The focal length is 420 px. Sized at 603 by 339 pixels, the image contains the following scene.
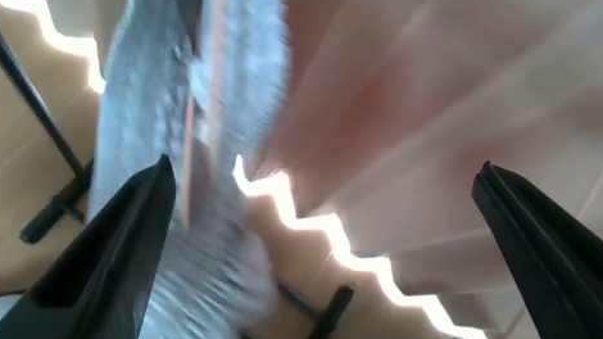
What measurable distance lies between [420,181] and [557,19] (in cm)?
39.2

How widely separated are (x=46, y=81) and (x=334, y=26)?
0.851 meters

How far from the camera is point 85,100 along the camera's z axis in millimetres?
1071

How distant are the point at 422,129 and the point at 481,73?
0.500 feet

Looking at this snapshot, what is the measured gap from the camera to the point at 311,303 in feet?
3.595

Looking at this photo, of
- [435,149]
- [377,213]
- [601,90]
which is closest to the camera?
[601,90]

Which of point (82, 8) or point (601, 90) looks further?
point (82, 8)

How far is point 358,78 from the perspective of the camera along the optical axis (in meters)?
0.622

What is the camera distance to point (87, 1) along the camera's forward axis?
2.693ft

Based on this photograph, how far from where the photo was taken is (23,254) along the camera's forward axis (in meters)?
0.943

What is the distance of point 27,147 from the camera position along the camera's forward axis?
1.004 metres

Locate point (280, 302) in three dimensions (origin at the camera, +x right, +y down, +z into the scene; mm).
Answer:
(-55, 355, 1083)

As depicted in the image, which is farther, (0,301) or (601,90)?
(0,301)

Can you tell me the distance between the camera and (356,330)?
3.604 feet

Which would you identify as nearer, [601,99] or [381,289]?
[601,99]

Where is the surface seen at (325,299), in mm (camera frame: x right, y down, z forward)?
(66, 356, 1110)

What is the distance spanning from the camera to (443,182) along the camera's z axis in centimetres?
72.6

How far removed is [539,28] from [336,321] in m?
0.879

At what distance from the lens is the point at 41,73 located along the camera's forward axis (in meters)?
1.058

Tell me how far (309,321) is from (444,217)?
0.494 m

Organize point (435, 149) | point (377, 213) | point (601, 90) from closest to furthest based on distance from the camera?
point (601, 90) < point (435, 149) < point (377, 213)

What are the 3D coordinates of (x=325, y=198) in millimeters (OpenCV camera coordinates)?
(59, 72, 1016)

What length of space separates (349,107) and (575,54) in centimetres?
33.0
